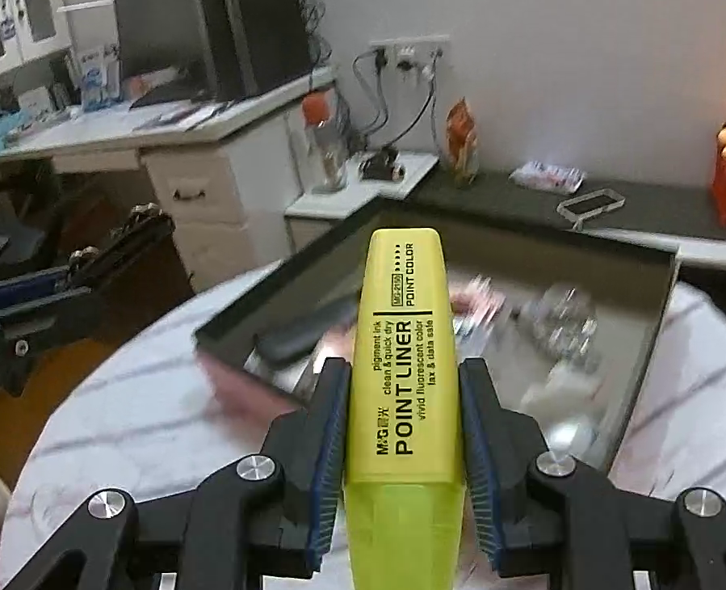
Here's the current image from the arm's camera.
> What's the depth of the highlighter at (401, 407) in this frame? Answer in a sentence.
It's 10.4 cm away.
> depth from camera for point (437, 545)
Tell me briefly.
Roughly 9.4 cm from the viewpoint.
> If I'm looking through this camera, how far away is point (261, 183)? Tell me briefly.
Estimated at 120.1 cm.
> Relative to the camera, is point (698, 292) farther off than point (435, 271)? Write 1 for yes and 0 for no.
1
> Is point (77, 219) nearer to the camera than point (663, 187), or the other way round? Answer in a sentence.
Point (663, 187) is closer.
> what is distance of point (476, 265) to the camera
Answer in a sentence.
The camera is 43.0 cm from point (476, 265).
